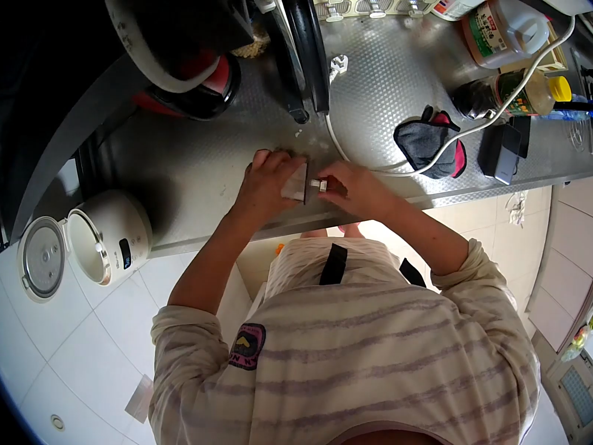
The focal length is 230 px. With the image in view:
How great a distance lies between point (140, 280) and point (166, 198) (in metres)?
0.389

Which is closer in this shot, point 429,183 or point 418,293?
point 418,293

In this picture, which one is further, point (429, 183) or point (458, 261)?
point (429, 183)

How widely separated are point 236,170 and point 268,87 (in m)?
0.178

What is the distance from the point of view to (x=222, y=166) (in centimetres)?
45.1

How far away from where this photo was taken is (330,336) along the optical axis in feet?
0.675

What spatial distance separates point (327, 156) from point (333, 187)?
8.5 cm

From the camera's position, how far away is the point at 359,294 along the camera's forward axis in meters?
0.249

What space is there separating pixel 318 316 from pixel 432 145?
355 millimetres

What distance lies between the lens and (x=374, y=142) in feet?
2.318

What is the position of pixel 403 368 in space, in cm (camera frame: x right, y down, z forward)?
(9.6, 13.7, 16.3)

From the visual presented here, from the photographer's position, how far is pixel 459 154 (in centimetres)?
36.4

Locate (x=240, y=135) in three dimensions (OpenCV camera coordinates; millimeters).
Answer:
(-115, -172, 427)

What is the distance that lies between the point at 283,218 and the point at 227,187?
5.34 inches

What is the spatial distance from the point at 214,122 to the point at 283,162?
0.200m

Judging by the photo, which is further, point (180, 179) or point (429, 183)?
point (180, 179)

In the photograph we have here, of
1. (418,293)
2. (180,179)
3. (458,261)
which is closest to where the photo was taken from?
(418,293)

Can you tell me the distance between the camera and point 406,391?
0.141 meters

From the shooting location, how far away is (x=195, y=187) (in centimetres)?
47.3

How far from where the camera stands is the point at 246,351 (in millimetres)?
198

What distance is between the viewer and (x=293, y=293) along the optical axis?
273mm

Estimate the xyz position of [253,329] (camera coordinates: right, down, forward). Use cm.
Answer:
(-5.0, 11.9, 23.2)

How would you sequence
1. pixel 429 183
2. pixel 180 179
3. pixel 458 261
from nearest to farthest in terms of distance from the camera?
pixel 458 261 < pixel 429 183 < pixel 180 179
